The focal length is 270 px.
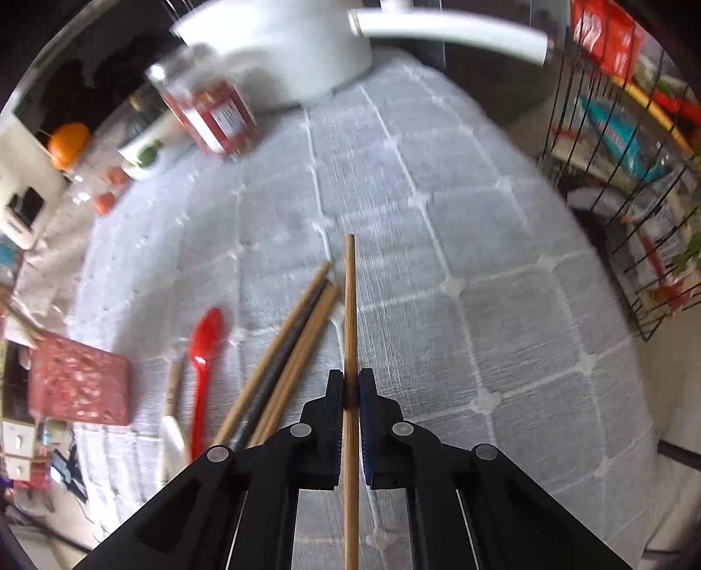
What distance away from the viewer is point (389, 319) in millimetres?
156

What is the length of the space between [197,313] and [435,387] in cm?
17.7

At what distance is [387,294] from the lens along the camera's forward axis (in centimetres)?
16.1

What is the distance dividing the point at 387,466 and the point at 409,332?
94mm

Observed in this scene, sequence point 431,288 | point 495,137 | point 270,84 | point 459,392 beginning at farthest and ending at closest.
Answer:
point 270,84, point 495,137, point 431,288, point 459,392

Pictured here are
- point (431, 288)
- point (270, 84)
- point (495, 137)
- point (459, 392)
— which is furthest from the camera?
point (270, 84)

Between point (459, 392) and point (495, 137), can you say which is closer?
point (459, 392)

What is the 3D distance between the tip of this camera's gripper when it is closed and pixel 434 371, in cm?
4.5

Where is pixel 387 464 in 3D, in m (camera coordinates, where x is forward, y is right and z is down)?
(0.065, 0.010, 0.042)

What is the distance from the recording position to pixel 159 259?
0.714 feet

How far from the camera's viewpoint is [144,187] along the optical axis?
0.280 m

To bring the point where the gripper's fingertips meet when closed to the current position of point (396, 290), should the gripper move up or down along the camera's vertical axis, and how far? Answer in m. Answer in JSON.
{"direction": "up", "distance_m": 0.047}

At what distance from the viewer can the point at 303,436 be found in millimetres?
73

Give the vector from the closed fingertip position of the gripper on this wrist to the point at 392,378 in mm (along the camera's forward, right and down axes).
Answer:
(15, 21, 2)

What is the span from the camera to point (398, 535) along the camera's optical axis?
0.362 feet

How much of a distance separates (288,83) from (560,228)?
0.972 feet

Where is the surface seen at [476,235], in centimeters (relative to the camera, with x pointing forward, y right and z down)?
(16.0, 8.2, -4.8)

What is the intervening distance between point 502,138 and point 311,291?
0.216 metres

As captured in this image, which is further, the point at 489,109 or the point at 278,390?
the point at 489,109

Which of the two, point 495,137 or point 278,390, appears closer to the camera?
point 278,390

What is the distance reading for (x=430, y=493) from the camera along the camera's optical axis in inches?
1.95

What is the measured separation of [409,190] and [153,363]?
252mm

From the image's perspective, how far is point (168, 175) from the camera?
0.270 m

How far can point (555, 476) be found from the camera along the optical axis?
99mm

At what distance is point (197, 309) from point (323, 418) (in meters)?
0.157

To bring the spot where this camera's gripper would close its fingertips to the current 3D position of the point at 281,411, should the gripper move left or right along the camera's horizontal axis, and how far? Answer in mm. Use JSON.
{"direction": "left", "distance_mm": 43}

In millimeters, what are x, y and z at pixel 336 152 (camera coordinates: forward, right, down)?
(209, -14, -137)
